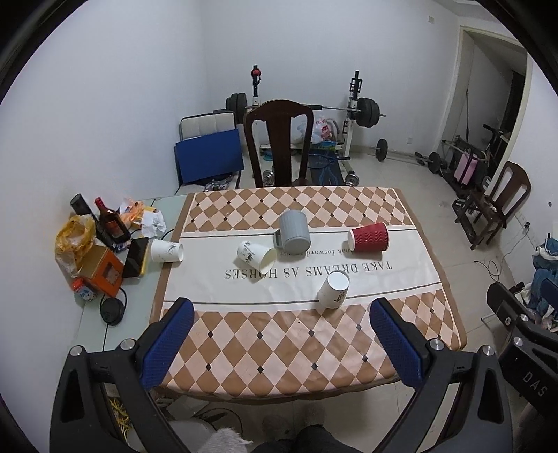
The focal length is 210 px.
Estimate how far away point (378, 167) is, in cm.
220.4
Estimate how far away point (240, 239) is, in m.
0.617
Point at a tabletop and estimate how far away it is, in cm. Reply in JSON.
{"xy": [279, 355], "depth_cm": 40.7}
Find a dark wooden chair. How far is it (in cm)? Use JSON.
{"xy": [279, 139], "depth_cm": 111.2}
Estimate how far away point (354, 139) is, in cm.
228.7
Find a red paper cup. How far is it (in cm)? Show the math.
Location: (368, 237)
Edge pixels: (366, 225), (370, 252)
Size in pixels = √((370 − 366)² + (252 − 225)²) = 27 px
True size ≈ 7.5 cm
Distance from the camera = focal length × true size / size in pixels = 210 × 7.5 / 27 = 58.3 cm
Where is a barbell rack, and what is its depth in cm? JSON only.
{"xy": [352, 108], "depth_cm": 173.9}
